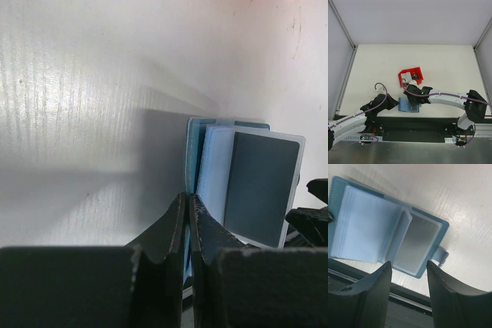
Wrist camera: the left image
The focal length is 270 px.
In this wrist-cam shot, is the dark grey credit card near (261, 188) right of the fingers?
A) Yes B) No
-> A)
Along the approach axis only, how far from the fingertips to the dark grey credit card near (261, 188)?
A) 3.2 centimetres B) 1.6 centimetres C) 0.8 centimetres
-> A)
